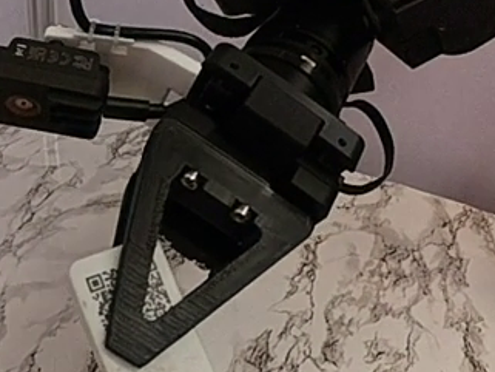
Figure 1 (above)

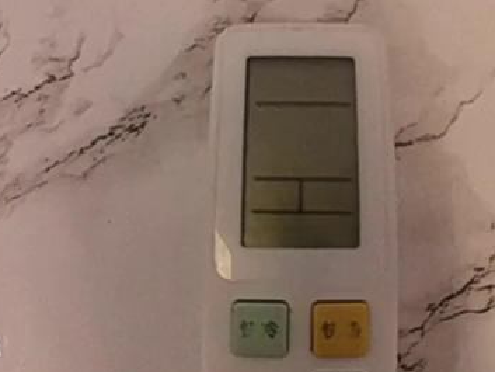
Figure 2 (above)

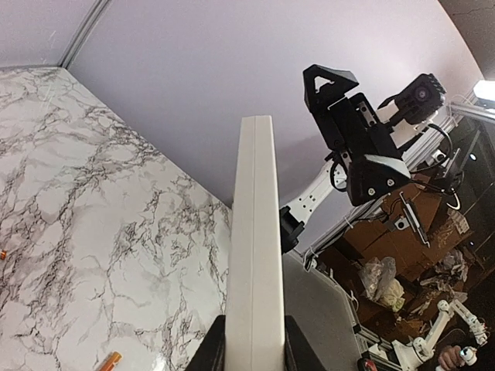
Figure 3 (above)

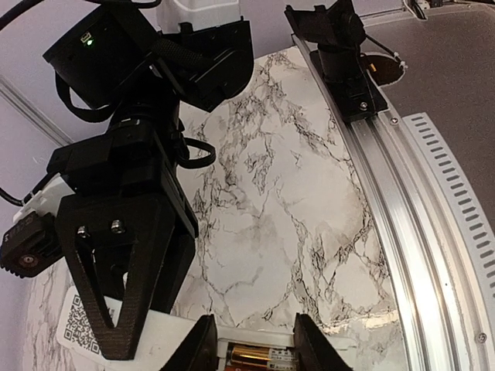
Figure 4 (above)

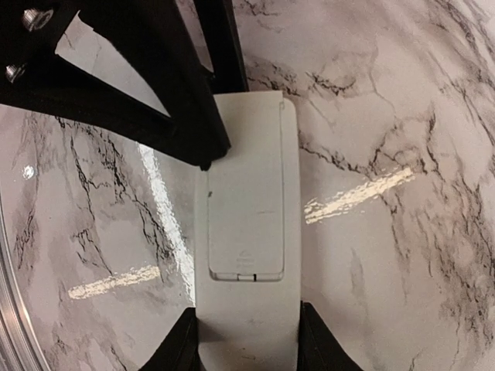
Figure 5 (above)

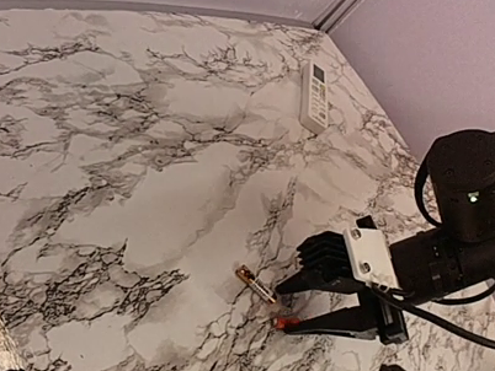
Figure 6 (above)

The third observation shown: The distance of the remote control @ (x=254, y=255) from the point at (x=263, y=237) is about 9 millimetres.
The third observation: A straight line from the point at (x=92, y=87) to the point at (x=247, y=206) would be 791 millimetres long.
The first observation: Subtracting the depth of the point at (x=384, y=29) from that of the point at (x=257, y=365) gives 128 millimetres.
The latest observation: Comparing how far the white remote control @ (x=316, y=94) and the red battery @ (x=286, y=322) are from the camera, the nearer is the red battery.
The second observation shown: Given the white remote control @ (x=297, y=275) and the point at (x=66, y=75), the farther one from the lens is the point at (x=66, y=75).
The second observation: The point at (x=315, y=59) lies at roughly 88 millimetres from the camera.
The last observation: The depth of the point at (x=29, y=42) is 352 millimetres.
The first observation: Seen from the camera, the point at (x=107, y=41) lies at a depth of 194 millimetres.
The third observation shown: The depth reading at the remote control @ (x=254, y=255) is 99 millimetres.
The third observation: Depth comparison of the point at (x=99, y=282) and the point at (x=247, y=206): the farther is the point at (x=99, y=282).
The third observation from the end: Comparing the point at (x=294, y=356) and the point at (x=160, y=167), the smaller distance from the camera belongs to the point at (x=294, y=356).
